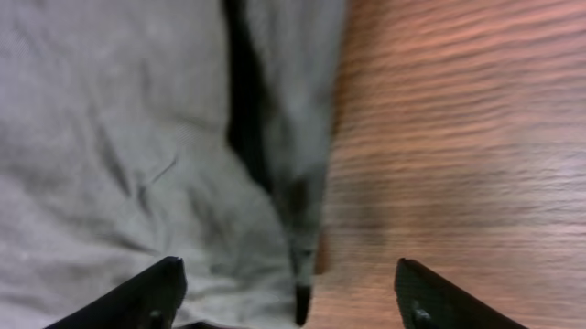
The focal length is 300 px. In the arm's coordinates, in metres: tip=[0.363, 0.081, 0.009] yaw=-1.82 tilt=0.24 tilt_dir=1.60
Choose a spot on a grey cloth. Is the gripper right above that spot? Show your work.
Grey cloth: pixel (129, 190)
Going straight down, the gripper lands at: (301, 234)
Gap right in the picture ≈ -0.073 m
Gap up in the picture ≈ 0.007 m
Picture right, in the arm's axes = (cos(yaw), sin(yaw)) = (cos(-1.82), sin(-1.82)) = (-0.247, -0.969)
Picture up, in the arm's axes = (-sin(yaw), cos(yaw)) = (0.969, -0.247)
Move = gap right × picture right + gap up × picture up = -0.073 × (-0.247, -0.969) + 0.007 × (0.969, -0.247) = (0.025, 0.069) m
Target = tip + move = (0.363, 0.081) + (0.025, 0.069) = (0.388, 0.150) m
Distance to move = √(0.025² + 0.069²) = 0.073 m
Lined up (within 0.02 m)? 0.073 ≥ 0.02, so no
